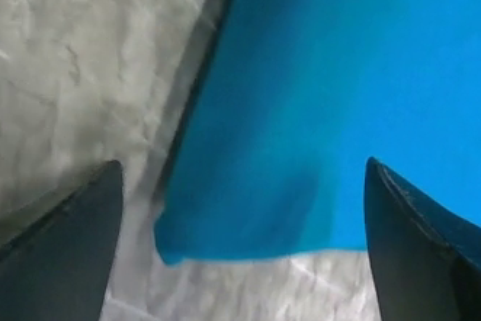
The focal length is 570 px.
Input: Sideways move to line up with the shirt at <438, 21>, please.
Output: Right 0.065 m.
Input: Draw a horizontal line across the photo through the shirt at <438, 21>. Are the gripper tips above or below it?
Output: Below.
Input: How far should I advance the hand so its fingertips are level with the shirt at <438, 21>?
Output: About 0.064 m.
